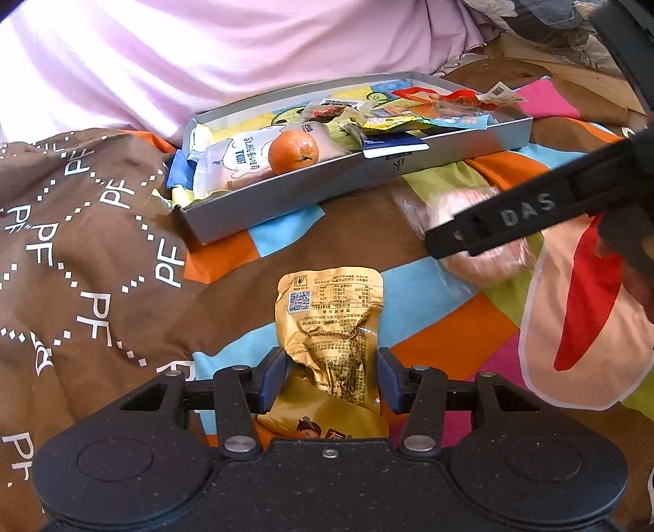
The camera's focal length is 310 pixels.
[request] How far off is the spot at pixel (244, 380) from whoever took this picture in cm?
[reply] 10.0 cm
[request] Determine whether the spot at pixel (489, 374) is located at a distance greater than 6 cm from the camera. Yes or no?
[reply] yes
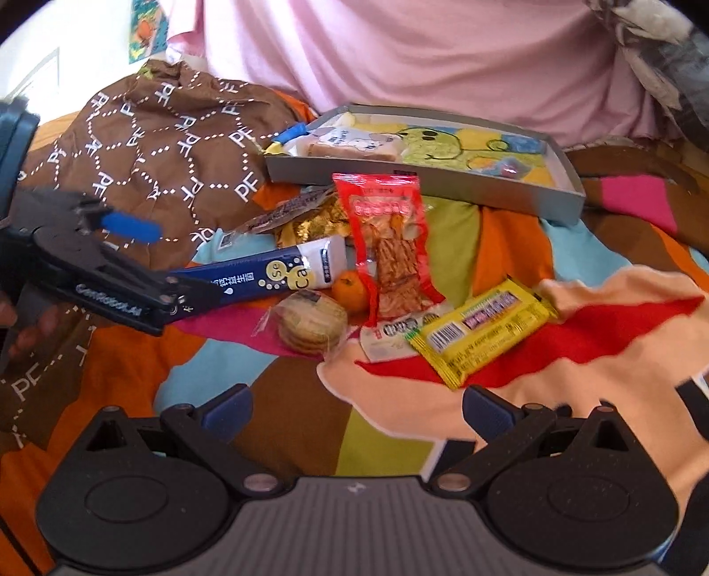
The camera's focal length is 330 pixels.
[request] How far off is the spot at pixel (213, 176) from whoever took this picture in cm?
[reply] 33.8 cm
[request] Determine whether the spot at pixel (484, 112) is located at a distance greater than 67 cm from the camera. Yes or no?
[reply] no
